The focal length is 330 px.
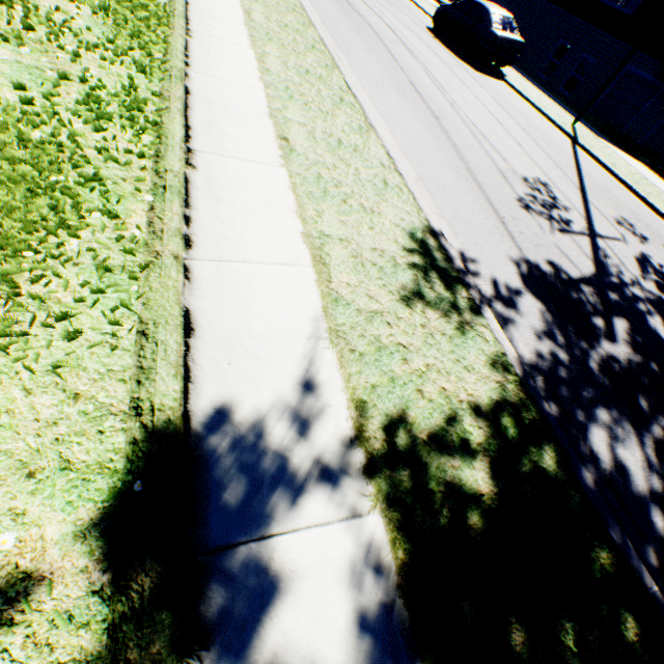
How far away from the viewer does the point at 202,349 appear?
247 centimetres

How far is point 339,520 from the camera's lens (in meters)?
2.09

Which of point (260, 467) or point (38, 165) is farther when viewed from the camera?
point (38, 165)

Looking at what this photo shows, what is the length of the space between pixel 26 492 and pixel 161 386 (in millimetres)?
824

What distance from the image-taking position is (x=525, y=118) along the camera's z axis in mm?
11016

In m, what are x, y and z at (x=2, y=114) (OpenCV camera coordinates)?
(-3.25, -2.15, 3.28)

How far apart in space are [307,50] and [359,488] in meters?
9.04

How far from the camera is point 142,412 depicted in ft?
6.97

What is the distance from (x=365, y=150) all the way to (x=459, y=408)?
4.38 meters

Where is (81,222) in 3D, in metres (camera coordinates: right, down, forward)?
(-2.15, -0.94, 2.86)

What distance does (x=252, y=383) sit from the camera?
244 cm

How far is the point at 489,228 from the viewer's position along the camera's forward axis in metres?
5.40

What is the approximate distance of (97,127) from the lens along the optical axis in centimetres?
361

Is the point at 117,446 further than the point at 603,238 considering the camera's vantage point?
No

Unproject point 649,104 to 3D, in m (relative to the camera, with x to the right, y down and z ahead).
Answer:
(17.02, -12.19, 17.77)

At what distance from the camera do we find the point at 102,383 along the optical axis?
2203 millimetres

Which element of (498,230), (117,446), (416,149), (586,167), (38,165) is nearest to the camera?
(117,446)

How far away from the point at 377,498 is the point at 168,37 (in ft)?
24.9

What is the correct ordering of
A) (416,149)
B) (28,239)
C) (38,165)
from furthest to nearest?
(416,149)
(38,165)
(28,239)

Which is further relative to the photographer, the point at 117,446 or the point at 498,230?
the point at 498,230

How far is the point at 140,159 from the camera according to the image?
11.9ft

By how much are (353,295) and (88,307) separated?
2.20m

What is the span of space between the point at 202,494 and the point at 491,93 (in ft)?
48.4
